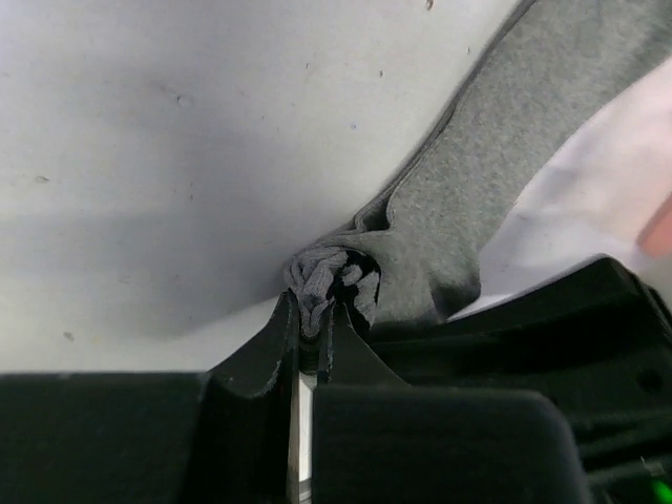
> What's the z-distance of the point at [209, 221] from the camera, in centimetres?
12.3
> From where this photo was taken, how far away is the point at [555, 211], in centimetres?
24.3
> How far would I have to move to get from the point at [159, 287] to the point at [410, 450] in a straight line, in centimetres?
11.4
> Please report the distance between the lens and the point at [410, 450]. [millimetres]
31
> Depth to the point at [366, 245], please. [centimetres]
15.5
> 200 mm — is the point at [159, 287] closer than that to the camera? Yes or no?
Yes
